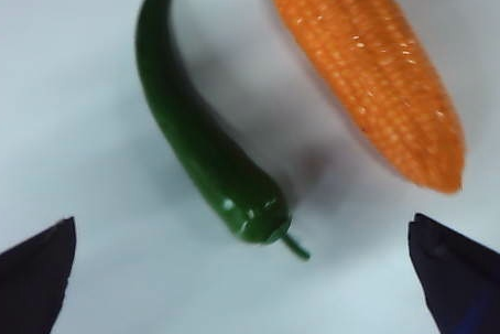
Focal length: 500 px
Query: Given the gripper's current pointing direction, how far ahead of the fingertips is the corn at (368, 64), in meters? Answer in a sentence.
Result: Projected onto the approach axis, the distance from the fingertips to the corn at (368, 64) comes to 0.098m.
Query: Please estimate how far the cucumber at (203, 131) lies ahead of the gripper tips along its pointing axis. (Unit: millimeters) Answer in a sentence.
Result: In the pointing direction, the distance still to close between the jaws and the cucumber at (203, 131) is 106mm.
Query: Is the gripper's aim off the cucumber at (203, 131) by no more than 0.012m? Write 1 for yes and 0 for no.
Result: 0
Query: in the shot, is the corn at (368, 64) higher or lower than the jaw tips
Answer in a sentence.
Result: In the shot, the corn at (368, 64) appears higher than the jaw tips.
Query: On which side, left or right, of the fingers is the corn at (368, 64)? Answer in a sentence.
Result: In this image, the corn at (368, 64) sits on the gripper's right.
